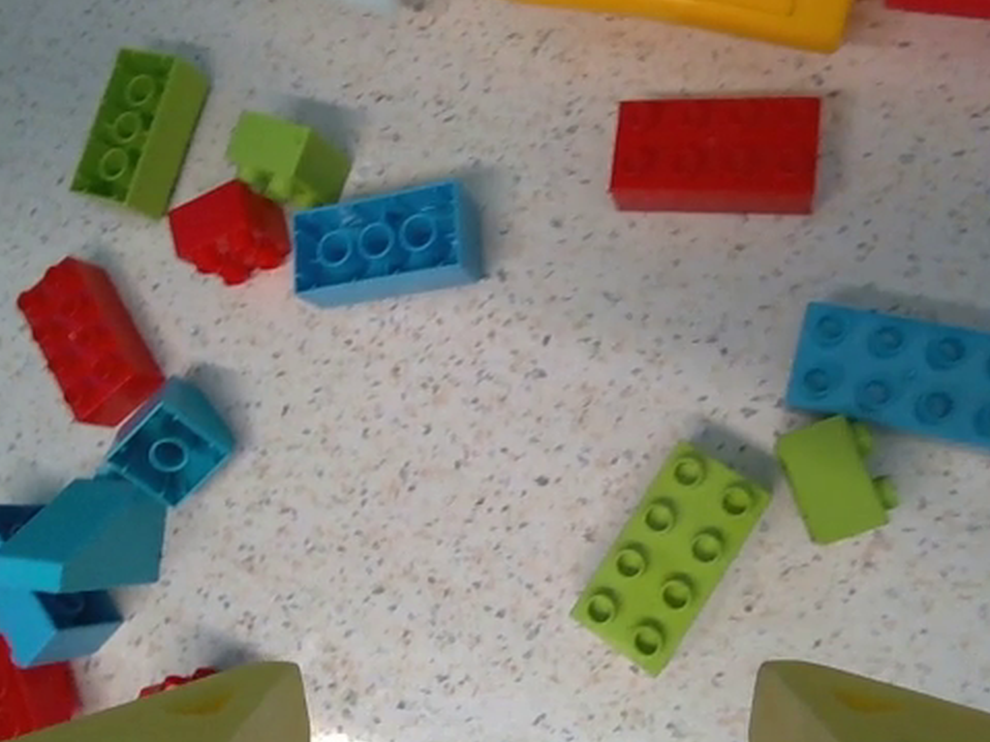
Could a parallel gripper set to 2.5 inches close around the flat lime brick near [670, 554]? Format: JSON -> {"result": true}
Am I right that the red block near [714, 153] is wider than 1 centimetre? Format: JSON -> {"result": true}
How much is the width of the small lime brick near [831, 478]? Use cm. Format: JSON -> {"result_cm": 2.1}
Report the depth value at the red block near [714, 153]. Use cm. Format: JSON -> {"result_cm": 25.3}
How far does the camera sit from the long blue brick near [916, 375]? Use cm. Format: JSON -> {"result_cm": 22.7}
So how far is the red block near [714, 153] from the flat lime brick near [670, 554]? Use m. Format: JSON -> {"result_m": 0.125}
